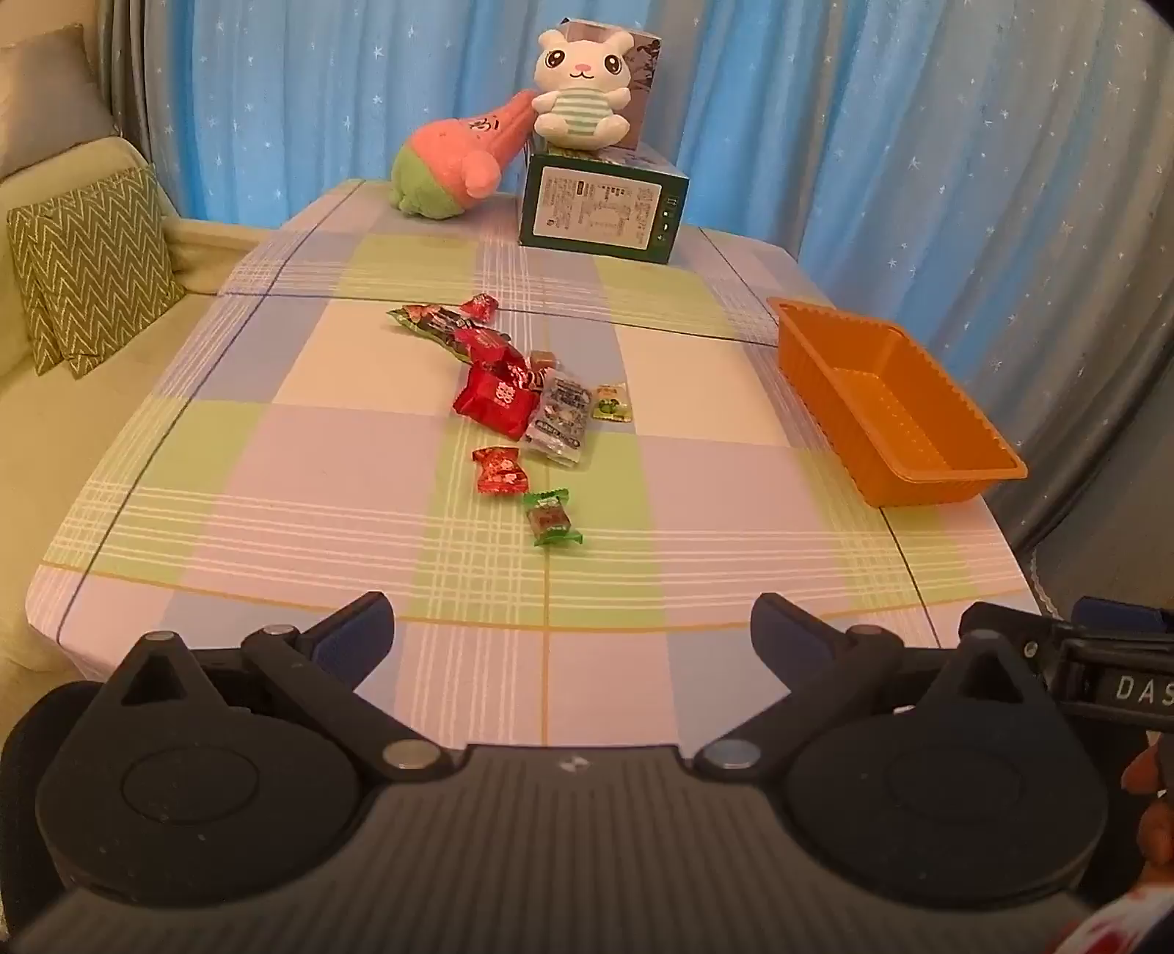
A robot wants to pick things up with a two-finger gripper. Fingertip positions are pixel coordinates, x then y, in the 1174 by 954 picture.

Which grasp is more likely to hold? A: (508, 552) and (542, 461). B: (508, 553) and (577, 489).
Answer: B

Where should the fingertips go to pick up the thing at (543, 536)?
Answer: [[467, 482], [587, 524]]

